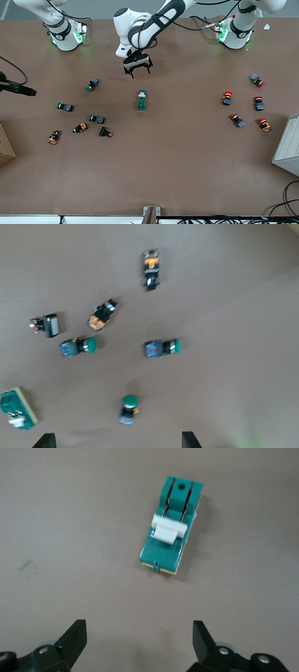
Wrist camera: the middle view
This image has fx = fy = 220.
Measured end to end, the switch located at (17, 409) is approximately 121 millimeters.
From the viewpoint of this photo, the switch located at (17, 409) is 566 millimeters away.
